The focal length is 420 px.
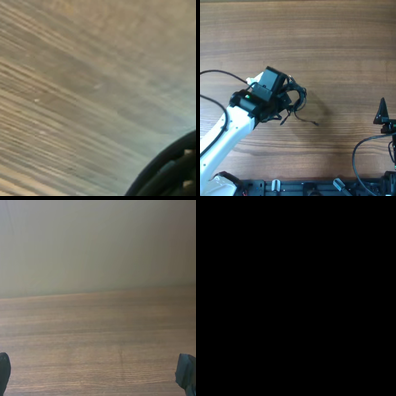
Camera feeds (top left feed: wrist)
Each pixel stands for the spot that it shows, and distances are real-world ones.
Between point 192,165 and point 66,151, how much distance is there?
0.112m

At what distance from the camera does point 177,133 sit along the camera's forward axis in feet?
0.709

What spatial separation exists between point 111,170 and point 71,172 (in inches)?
0.81

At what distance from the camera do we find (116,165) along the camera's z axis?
20.9 cm

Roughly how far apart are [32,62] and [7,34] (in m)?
0.016

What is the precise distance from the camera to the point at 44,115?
0.631 ft

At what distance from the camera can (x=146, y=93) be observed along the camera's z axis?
0.675ft

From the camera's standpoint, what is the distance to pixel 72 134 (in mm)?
199

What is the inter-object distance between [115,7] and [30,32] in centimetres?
4.0

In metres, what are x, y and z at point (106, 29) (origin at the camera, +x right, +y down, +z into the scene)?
(0.004, -0.031, 0.193)

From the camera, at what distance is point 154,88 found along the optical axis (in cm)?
20.6

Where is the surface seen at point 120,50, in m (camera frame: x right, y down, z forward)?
(0.011, -0.022, 0.197)

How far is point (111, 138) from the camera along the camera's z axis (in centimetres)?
20.5

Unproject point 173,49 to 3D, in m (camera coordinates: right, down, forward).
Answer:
(0.037, -0.024, 0.205)

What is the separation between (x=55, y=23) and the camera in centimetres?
18.6

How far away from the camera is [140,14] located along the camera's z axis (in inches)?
7.73

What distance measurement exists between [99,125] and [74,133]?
13 mm
